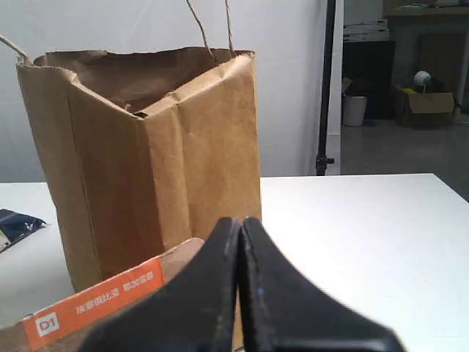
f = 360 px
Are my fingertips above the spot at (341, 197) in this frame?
no
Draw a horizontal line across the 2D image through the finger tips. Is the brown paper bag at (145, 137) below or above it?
above
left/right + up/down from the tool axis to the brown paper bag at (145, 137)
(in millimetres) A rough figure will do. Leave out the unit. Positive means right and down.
(-56, -8)
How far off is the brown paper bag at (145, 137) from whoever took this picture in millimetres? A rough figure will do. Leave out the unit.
230
